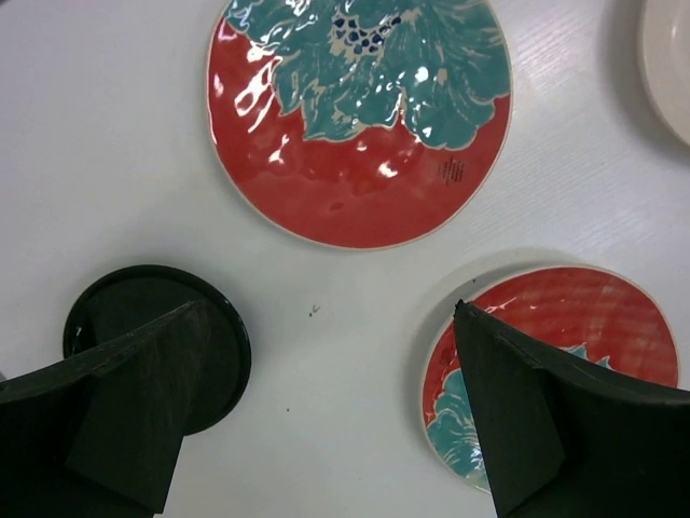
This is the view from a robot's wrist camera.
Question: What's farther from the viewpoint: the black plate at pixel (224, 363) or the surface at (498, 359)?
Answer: the black plate at pixel (224, 363)

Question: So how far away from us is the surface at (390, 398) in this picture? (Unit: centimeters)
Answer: 37.2 centimeters

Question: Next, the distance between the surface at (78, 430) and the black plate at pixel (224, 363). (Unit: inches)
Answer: 10.8 inches

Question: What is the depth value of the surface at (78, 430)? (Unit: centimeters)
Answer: 7.8 centimeters

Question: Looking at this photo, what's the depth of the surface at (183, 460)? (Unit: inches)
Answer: 14.9 inches

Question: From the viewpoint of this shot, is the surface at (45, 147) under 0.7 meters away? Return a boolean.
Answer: true

